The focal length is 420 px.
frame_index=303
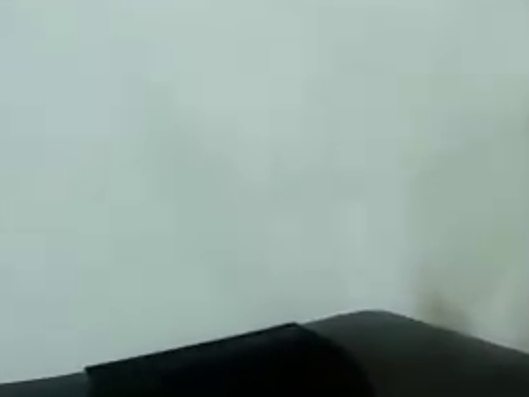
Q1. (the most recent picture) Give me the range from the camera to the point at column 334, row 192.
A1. Around 0.748 m.

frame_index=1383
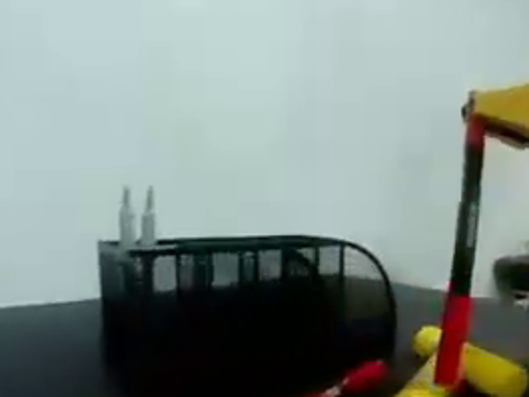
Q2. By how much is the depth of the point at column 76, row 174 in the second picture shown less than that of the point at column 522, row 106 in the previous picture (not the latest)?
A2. 0.401 m.

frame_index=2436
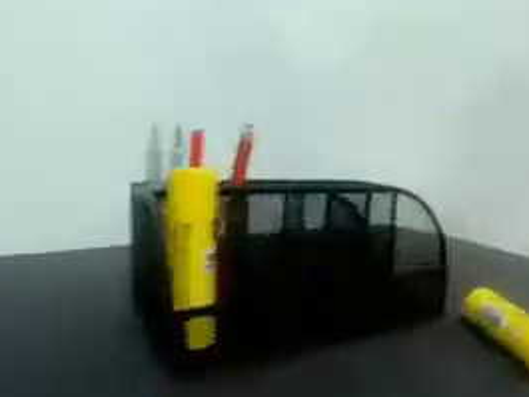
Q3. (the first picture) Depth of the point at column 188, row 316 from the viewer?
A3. Around 0.647 m.

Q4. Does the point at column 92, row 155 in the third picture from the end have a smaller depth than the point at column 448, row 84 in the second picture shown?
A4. Yep.

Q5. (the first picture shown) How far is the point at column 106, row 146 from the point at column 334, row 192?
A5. Around 0.396 m.

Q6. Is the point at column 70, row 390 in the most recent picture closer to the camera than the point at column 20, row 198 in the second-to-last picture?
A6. Yep.

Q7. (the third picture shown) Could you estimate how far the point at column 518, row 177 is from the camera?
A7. Around 0.916 m.

